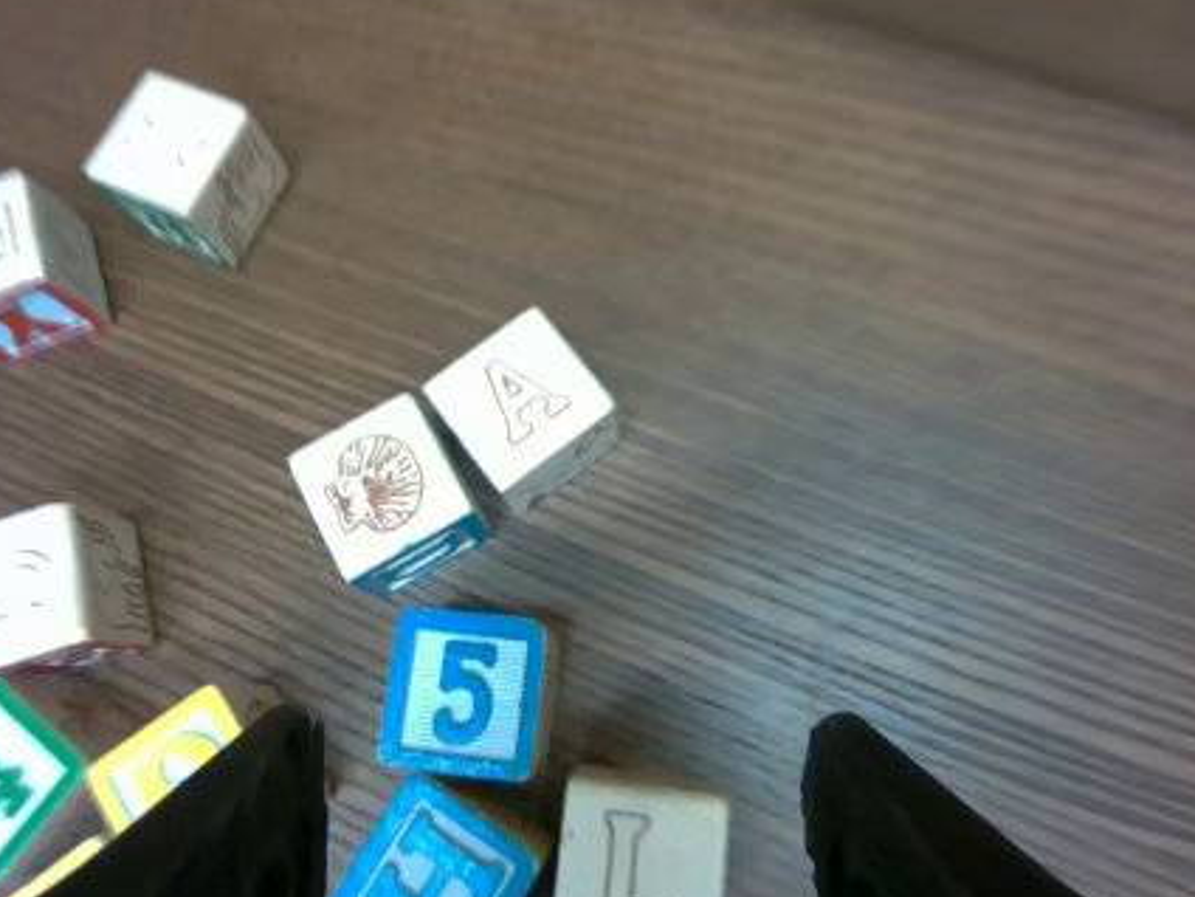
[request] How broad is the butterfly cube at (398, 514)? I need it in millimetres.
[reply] 30
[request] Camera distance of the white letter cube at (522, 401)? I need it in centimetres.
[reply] 19
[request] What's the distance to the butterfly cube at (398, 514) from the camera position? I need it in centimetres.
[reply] 19
